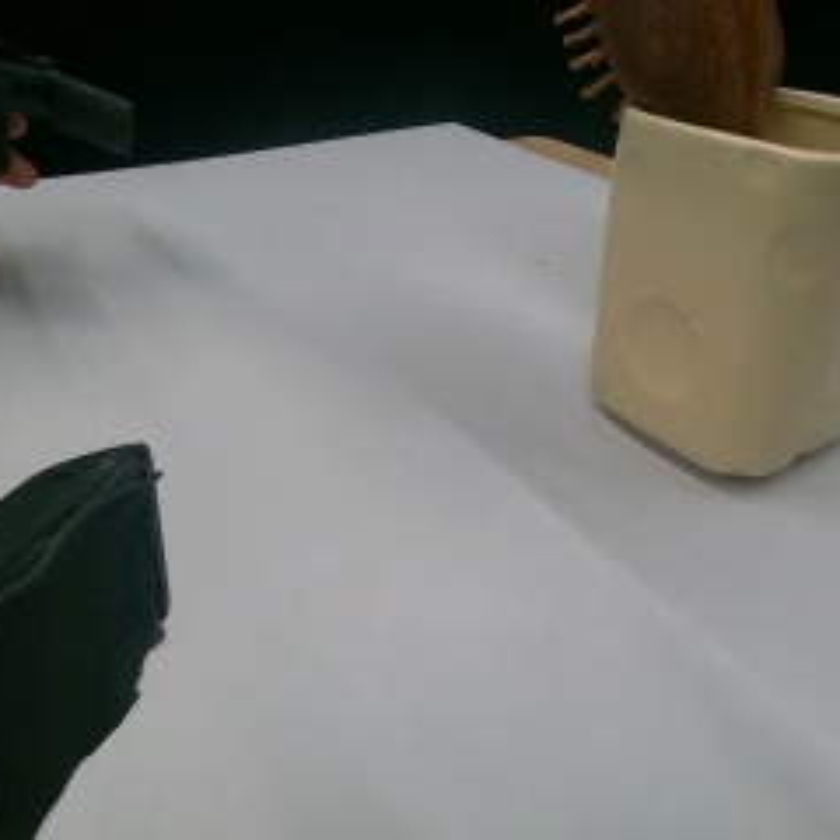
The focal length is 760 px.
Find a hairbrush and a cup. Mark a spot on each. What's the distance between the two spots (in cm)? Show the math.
Hairbrush: pixel (694, 61), depth ~ 23.3 cm
Cup: pixel (754, 278), depth ~ 21.3 cm
Gap in the image plane ~ 7.2 cm
Depth gap = 23.3 - 21.3 = 2.0 cm
Distance = sqrt(gap in the image plane**2 + depth gap**2) = sqrt(7.2**2 + 2.0**2) = 7.5 cm
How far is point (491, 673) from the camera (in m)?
0.192
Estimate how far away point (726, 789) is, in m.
0.167
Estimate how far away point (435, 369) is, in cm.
32.0
